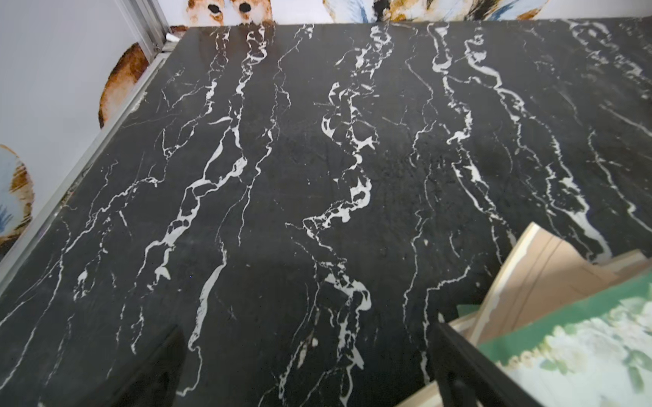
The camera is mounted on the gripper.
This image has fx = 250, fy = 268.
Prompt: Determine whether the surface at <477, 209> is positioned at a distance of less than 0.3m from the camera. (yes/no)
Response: Yes.

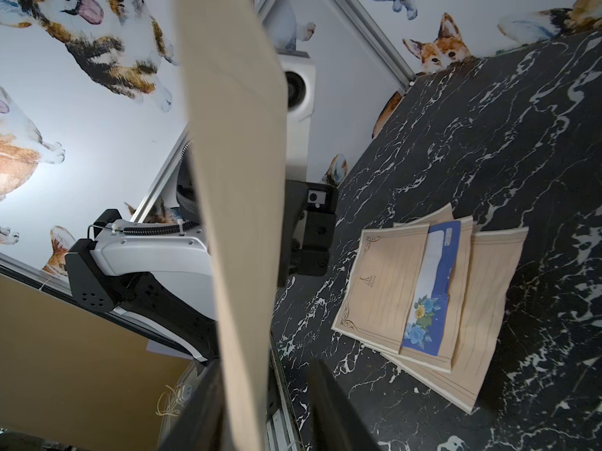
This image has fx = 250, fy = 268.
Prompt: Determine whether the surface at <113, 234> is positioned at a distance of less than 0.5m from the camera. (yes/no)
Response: Yes.

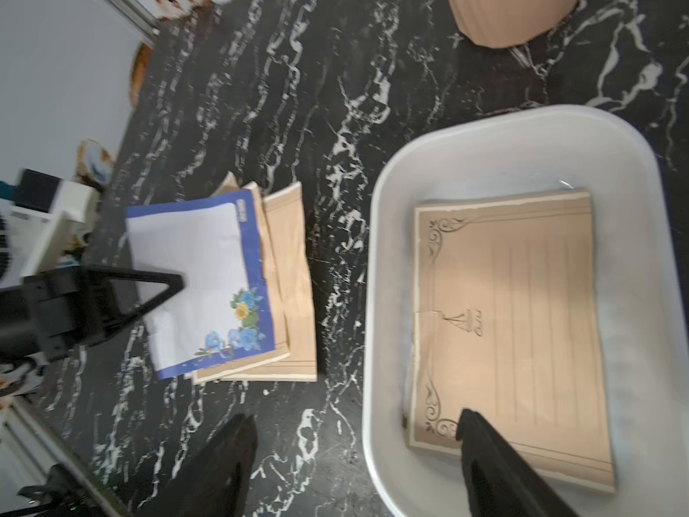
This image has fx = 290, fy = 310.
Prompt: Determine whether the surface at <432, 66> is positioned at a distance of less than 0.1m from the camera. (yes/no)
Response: No.

